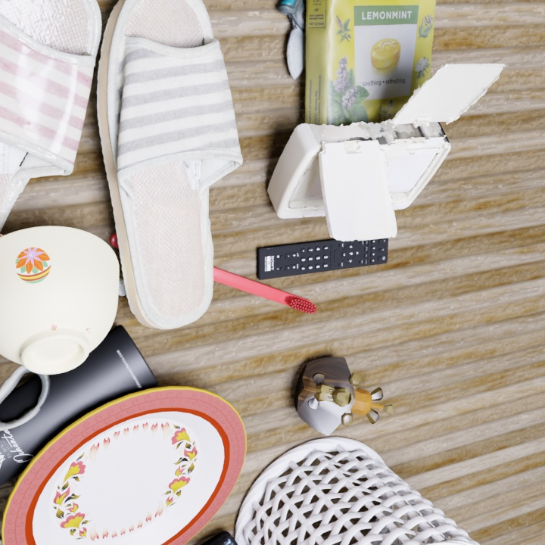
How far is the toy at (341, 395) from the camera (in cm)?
68.0
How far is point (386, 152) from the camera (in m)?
0.51
